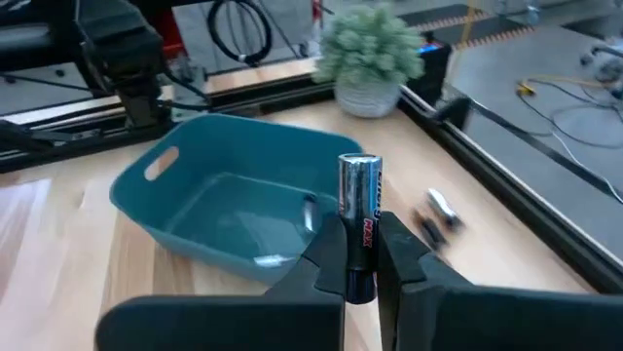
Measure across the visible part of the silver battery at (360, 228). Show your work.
True size: about 4.3 cm
Endpoints: (360, 154), (360, 303)
Size in the image = 303 - 154 = 149 px
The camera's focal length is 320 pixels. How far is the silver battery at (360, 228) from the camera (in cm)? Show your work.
Distance from the camera = focal length * true size / size in the image = 320 * 4.3 / 149 = 9.2 cm
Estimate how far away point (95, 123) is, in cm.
46.2
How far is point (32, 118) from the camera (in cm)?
50.6
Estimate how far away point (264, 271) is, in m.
0.246
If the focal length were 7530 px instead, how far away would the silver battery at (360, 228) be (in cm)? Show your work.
Distance from the camera = focal length * true size / size in the image = 7530 * 4.3 / 149 = 217.3 cm
